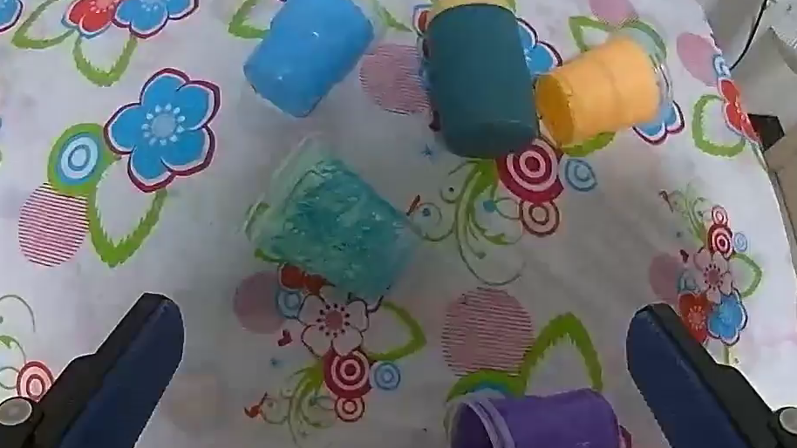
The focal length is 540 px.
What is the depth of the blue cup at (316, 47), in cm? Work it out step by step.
Actual size ≈ 6.2 cm
Edges: (274, 17), (351, 72)
Size in the image = √((351 - 274)² + (72 - 17)²) = 95 px
Depth = focal length × actual size / size in the image = 540 × 6.2 / 95 = 35.2 cm
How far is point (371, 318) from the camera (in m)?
0.30
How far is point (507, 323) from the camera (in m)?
0.31
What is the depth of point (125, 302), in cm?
28.7
